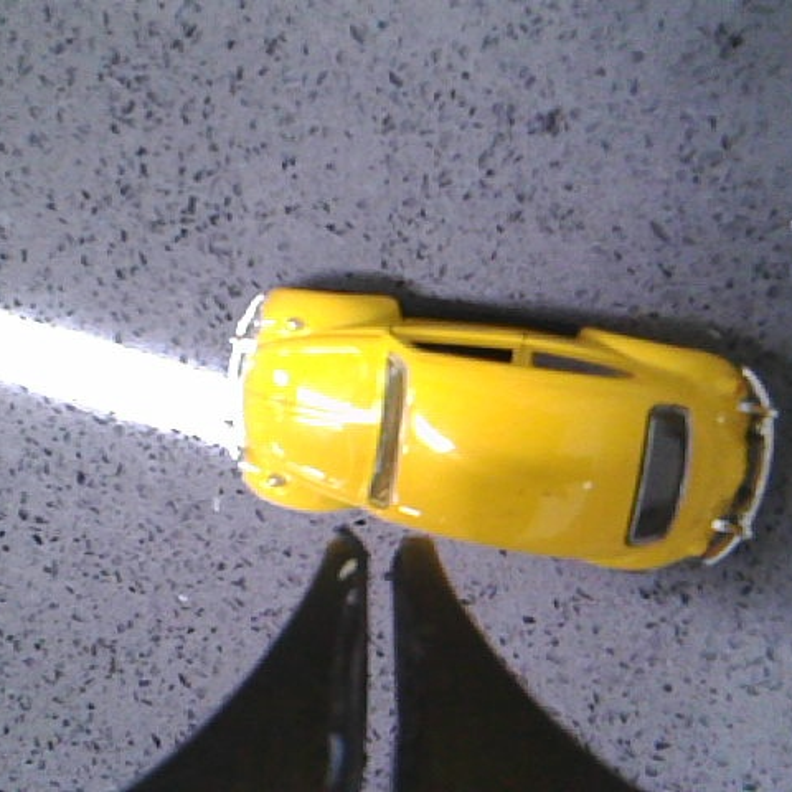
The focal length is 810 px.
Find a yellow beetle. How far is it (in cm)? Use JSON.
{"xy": [599, 446], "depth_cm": 14.5}
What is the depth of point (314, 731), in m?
0.07
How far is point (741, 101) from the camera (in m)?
0.16
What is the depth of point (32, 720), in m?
0.22
